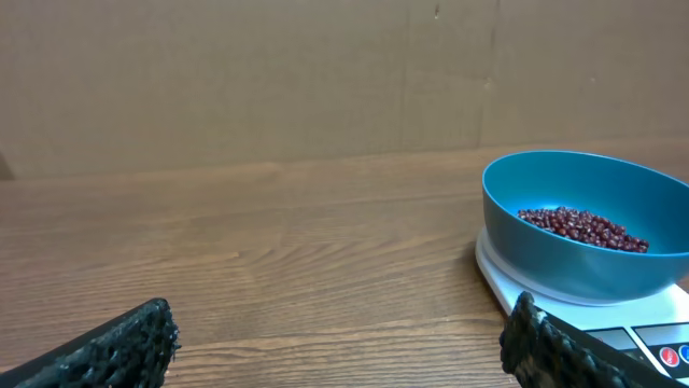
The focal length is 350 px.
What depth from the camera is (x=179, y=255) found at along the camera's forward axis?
1.292ft

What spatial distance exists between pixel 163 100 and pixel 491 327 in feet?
1.81

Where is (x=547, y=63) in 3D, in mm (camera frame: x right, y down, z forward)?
(346, -226, 593)

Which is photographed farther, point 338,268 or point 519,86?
point 519,86

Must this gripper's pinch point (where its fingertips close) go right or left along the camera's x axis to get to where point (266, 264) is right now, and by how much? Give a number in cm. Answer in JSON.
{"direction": "left", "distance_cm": 8.4}

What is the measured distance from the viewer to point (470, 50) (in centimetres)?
56.9

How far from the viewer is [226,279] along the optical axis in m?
0.36

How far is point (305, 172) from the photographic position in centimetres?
56.9

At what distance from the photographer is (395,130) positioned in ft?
2.03

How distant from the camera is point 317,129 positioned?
23.69 inches

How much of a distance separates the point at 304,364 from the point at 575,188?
0.32 m

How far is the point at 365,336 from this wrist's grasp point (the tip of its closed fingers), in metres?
0.22

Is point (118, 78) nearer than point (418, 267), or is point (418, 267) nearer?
point (418, 267)

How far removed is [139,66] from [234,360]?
1.530 feet

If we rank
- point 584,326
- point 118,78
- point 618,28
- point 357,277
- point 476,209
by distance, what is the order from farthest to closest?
point 618,28 → point 118,78 → point 476,209 → point 357,277 → point 584,326

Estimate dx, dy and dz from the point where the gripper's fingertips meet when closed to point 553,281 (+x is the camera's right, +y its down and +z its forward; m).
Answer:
(0.157, 0.031, 0.165)

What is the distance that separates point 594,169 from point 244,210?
40.9 centimetres

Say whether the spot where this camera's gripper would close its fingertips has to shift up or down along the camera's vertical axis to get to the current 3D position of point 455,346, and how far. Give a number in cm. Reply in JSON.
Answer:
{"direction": "down", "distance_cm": 8.9}

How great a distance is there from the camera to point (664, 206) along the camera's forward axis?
30.4 cm

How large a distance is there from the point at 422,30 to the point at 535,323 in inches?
21.71

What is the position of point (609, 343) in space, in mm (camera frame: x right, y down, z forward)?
(197, 110, 258)

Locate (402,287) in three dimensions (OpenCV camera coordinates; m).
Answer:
(0.056, 0.090, 0.342)

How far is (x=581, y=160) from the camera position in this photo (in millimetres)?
352

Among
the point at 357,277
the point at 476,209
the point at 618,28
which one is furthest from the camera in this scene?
the point at 618,28

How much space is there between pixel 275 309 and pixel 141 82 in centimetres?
43.1

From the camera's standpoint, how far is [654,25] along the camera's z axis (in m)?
0.58

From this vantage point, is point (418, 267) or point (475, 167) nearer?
point (418, 267)
